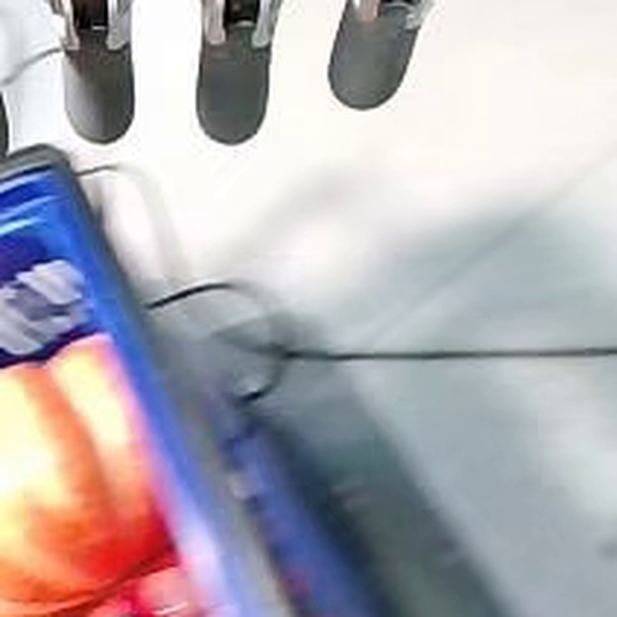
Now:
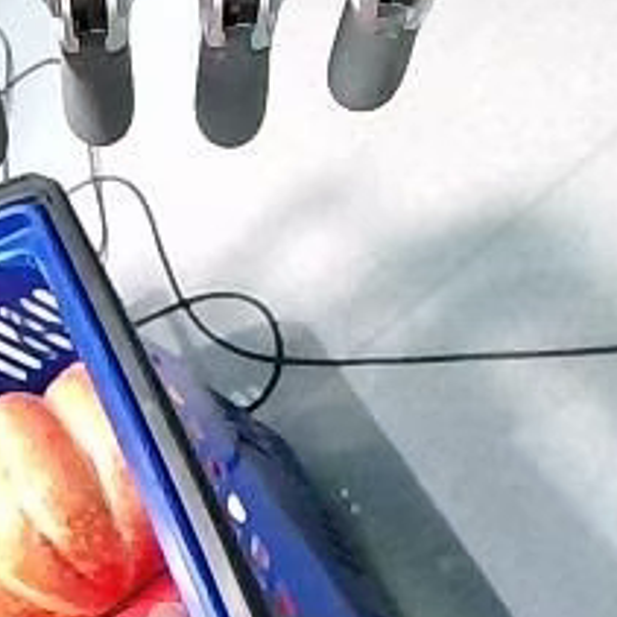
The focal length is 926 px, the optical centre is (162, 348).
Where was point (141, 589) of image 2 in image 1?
[145, 562]
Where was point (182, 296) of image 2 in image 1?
[178, 289]
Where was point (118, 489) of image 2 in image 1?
[124, 463]
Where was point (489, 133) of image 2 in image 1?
[500, 135]
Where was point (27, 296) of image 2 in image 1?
[34, 270]
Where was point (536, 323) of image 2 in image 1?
[543, 324]
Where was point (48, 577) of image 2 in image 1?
[49, 549]
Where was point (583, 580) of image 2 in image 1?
[585, 580]
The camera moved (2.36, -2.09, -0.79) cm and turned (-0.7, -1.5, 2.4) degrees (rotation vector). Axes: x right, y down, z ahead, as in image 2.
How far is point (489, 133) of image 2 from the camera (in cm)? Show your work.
Match in image 1: (500, 135)
Lens distortion: small
With the camera's turn undone = (500, 135) rotated by (0.7, 1.5, -2.4) degrees = (519, 106)
Disparity in x = 519 - 489 = 30 px
Pixels from centre = 519 - 162 = 357 px
Depth = (focal length · move right - pixels from centre · move ahead) / disparity = (926 · 2.36 - 357 · (-0.79)) / 30 = (2185.36 - (-282.03)) / 30 = 2467.39 / 30 = 82.2 cm
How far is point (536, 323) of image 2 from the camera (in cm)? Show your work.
Match in image 1: (543, 324)
Lens distortion: small
With the camera's turn undone = (543, 324) rotated by (0.7, 1.5, -2.4) degrees = (570, 296)
Disparity in x = 570 - 536 = 34 px
Pixels from centre = 570 - 162 = 408 px
Depth = (focal length · move right - pixels from centre · move ahead) / disparity = (926 · 2.36 - 408 · (-0.79)) / 34 = (2185.36 - (-322.32)) / 34 = 2507.68 / 34 = 73.8 cm
